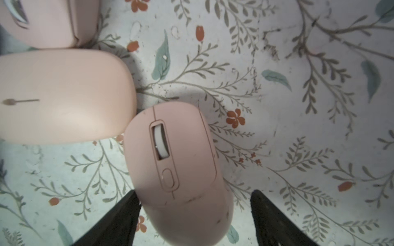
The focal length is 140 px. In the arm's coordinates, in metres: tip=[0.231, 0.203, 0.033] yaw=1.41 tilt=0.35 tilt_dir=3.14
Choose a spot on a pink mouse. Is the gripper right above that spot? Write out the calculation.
Pink mouse: pixel (176, 162)
Going straight down, the gripper lands at: (195, 199)
Offset right in the image: about -0.010 m
Offset up in the image: about 0.030 m
Image right, in the arm's axes = (cos(yaw), sin(yaw)) = (cos(1.41), sin(1.41)) = (0.160, 0.987)
Image up, in the arm's axes = (-sin(yaw), cos(yaw)) = (-0.987, 0.160)
Move = offset right * image right + offset up * image up = -0.010 * (0.160, 0.987) + 0.030 * (-0.987, 0.160) = (-0.031, -0.005) m
New position = tip + move = (0.231, 0.203) + (-0.031, -0.005) = (0.200, 0.198) m
Length of the move = sqrt((-0.031)^2 + (-0.005)^2) = 0.031 m
Lined up (within 0.02 m)? 0.031 >= 0.02, so no
